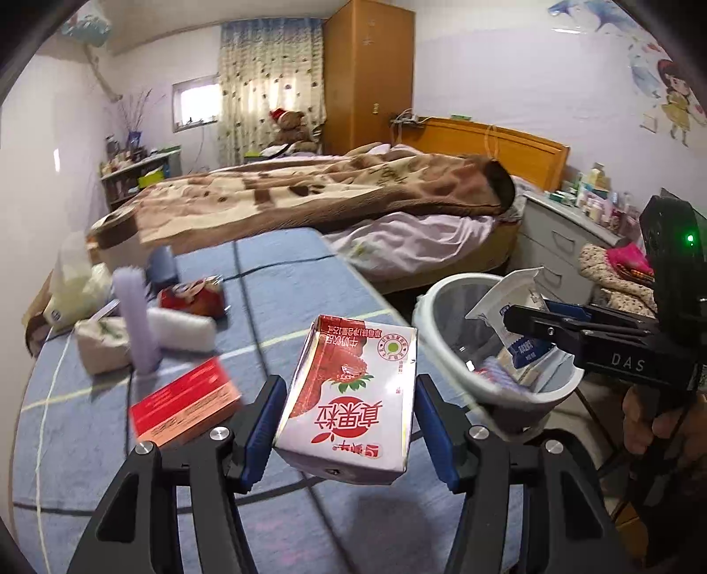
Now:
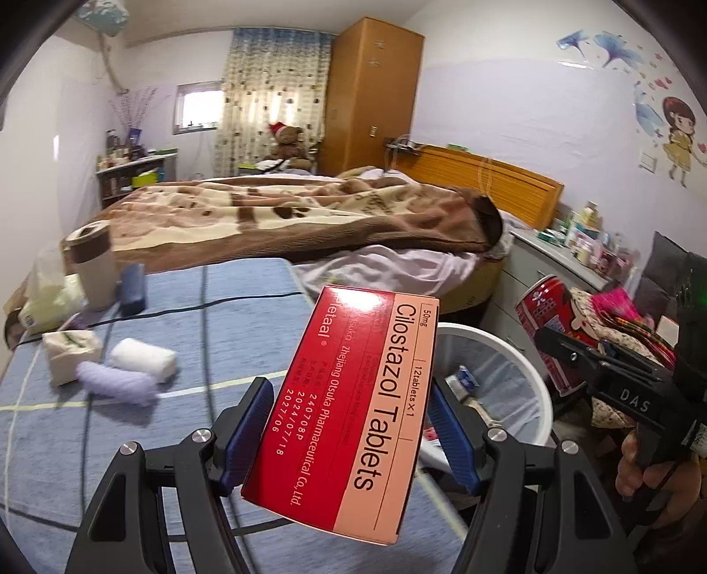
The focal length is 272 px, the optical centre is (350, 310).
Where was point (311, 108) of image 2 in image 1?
[310, 91]
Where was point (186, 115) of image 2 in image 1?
[184, 112]
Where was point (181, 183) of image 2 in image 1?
[190, 176]
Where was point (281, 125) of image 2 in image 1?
[281, 111]
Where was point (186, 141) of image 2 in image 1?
[188, 137]
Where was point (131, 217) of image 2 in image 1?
[146, 212]
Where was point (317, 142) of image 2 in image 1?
[320, 124]
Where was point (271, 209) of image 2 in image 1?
[286, 188]
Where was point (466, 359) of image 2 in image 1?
hidden
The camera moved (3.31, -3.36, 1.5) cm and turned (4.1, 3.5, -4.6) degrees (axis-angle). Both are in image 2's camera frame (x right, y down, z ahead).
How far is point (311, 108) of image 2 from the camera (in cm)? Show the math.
Same point in image 1: (310, 91)
Lens distortion: too large to triangulate
Depth by eye ~ 204.7 cm
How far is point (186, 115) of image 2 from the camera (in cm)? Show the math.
Same point in image 1: (184, 112)
Lens distortion: too large to triangulate
Depth by eye ~ 170.6 cm
